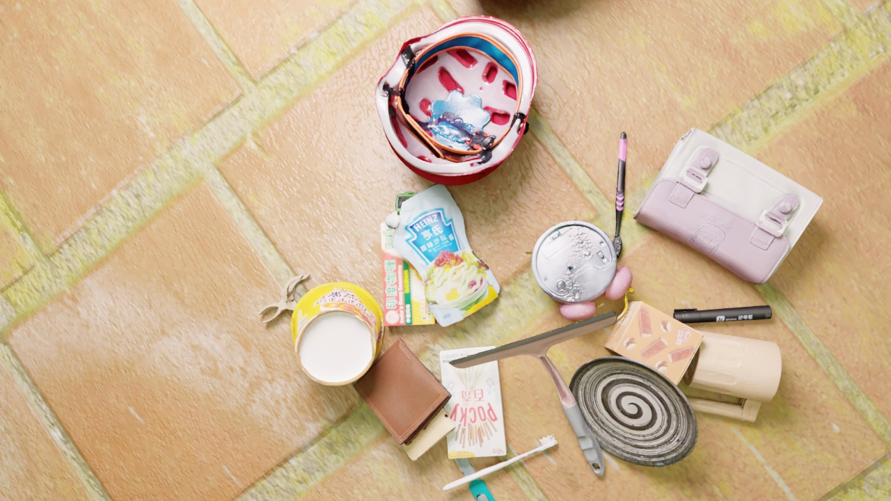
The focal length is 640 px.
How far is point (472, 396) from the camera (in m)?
0.922
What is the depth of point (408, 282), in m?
0.945
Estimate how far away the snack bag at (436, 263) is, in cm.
92.8
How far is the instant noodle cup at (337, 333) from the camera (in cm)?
90.4
